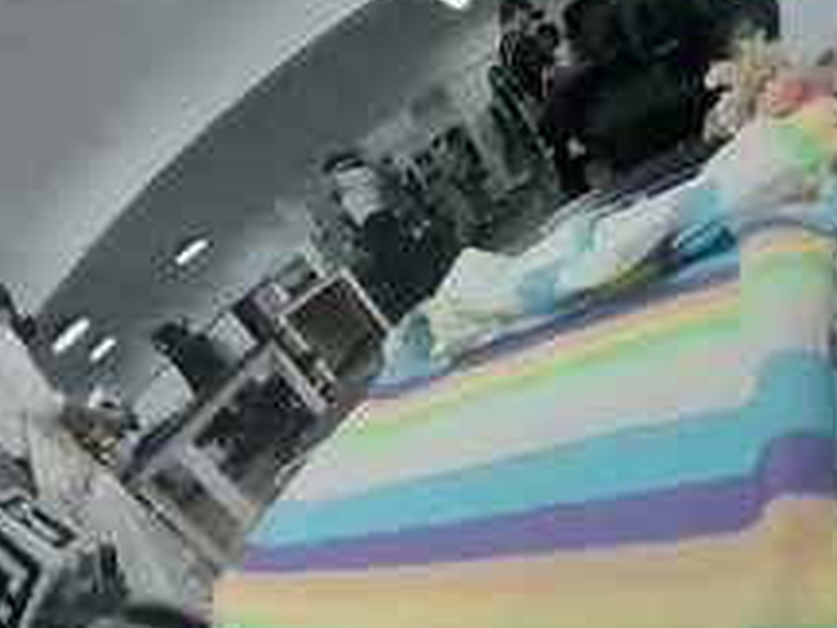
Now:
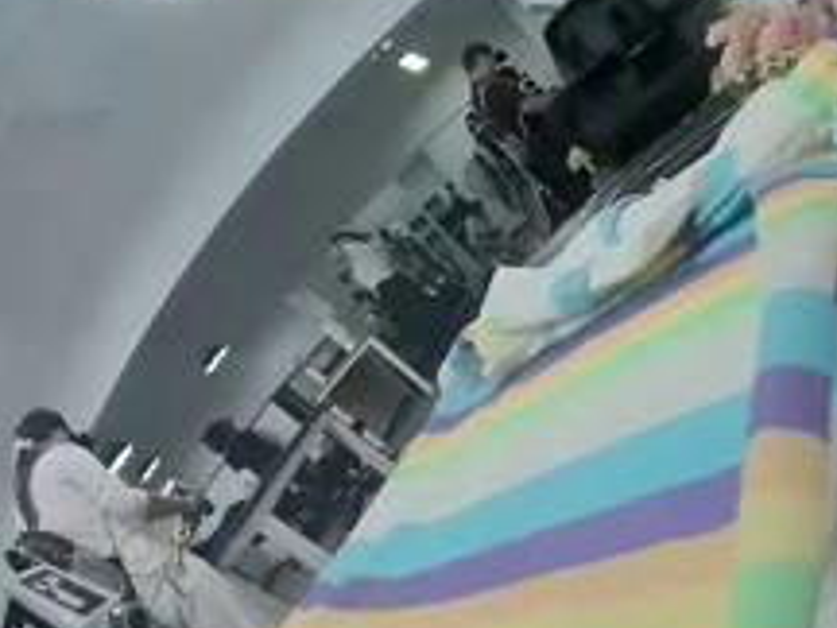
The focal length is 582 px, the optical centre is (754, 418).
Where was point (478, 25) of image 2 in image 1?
out of view
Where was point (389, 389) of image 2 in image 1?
[351, 324]
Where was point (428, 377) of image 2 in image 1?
[388, 326]
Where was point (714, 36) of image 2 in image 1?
[714, 78]
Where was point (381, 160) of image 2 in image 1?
[400, 87]
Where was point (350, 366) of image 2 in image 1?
[318, 291]
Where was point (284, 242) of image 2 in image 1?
[285, 146]
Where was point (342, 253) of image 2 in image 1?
[336, 178]
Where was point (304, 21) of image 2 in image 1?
out of view
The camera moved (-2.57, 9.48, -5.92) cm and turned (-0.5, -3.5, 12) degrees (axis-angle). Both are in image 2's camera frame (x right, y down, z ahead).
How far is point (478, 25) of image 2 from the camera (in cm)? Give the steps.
Same point in image 1: out of view, so can't triangulate
Depth ≈ 385.5 cm
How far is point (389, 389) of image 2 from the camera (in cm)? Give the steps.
Same point in image 1: (351, 324)
Lens distortion: too large to triangulate
Depth ≈ 435.0 cm
